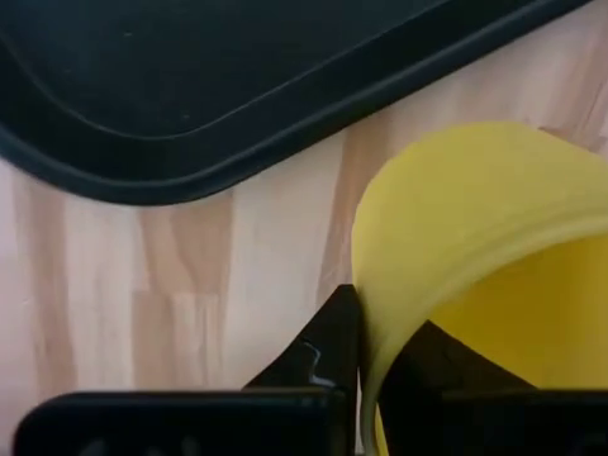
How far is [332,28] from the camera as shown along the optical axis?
6.52 inches

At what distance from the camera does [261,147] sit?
0.156 meters

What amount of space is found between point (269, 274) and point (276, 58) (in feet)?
0.316

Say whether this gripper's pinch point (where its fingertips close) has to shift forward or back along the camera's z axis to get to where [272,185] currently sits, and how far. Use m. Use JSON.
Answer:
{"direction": "forward", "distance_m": 0.075}

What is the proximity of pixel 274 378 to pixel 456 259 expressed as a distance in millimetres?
38

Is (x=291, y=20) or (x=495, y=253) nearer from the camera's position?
(x=495, y=253)

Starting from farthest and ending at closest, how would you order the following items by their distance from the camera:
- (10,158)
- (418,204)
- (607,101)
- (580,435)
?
(607,101)
(10,158)
(418,204)
(580,435)

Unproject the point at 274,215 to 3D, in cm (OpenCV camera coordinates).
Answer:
(-1.3, -0.5, 18.9)

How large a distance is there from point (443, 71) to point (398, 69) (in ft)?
0.059

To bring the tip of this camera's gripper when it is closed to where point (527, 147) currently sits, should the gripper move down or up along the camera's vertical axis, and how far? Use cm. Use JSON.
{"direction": "up", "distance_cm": 4.1}

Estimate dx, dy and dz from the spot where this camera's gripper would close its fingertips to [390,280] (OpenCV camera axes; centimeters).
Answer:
(0.2, -0.9, -2.3)

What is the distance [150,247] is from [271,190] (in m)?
0.061

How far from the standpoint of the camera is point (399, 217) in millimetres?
101

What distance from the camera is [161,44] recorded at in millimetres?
159

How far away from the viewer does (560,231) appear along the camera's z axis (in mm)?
64

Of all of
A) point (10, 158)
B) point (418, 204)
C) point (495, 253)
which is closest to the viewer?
point (495, 253)

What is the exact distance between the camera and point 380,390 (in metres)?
0.080

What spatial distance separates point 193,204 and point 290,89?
0.065 m

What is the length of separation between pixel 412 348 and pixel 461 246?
0.82 inches

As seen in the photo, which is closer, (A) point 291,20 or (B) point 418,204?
(B) point 418,204

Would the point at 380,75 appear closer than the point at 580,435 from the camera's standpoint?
No

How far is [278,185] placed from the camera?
184 mm

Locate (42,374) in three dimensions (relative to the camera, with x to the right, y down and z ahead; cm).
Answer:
(-13.0, 7.3, 20.9)

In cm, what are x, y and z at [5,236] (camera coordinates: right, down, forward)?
(-12.9, 0.4, 18.3)

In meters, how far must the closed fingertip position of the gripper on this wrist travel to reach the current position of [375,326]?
0.028

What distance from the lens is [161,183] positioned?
0.503ft

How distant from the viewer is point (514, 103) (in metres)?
0.184
